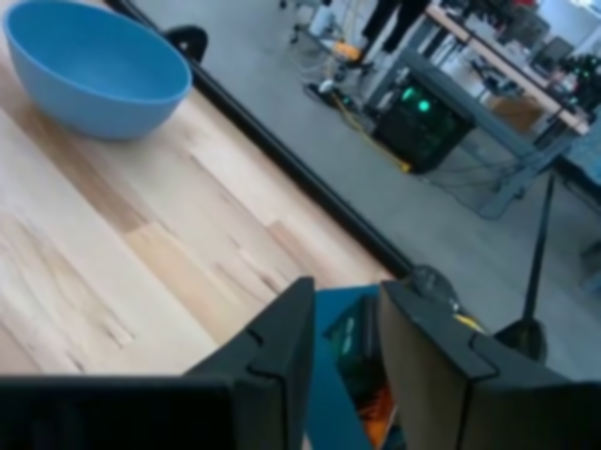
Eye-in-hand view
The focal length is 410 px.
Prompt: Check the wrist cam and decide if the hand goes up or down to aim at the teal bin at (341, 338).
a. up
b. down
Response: b.

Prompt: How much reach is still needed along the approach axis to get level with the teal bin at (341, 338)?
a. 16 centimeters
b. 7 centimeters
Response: a.

